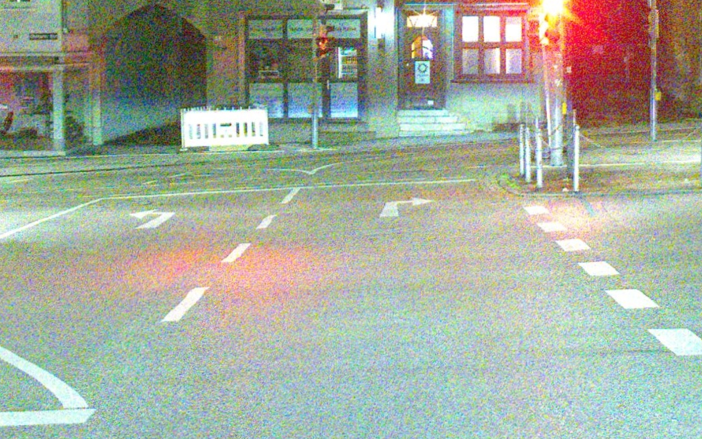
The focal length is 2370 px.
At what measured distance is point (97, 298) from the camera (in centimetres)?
1881

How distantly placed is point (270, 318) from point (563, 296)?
8.17ft

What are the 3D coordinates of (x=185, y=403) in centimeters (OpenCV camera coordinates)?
(-83, 92, 1199)

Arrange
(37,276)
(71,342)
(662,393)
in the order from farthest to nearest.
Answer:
1. (37,276)
2. (71,342)
3. (662,393)

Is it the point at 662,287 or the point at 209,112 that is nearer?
the point at 662,287

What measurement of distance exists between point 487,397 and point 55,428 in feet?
7.10

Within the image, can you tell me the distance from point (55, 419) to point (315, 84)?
172 ft

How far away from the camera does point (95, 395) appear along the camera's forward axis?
496 inches

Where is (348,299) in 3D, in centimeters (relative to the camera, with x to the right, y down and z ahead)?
(-2, 60, 1807)

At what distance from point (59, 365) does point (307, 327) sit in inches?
94.8

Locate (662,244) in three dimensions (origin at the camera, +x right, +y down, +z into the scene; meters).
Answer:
(2.99, 0.24, 22.76)

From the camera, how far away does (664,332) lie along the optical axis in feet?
49.6

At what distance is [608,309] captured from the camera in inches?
659

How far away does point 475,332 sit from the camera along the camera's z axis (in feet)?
50.1

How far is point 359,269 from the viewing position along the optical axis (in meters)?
21.1

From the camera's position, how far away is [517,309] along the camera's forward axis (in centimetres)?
1687

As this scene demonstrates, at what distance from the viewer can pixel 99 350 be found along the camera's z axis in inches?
585

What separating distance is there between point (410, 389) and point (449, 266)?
29.1 feet

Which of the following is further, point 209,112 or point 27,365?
point 209,112

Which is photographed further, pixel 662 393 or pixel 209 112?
pixel 209 112

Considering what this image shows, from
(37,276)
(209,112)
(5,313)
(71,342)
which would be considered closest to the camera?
(71,342)

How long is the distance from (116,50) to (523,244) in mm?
41530

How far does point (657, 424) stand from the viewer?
1108 centimetres
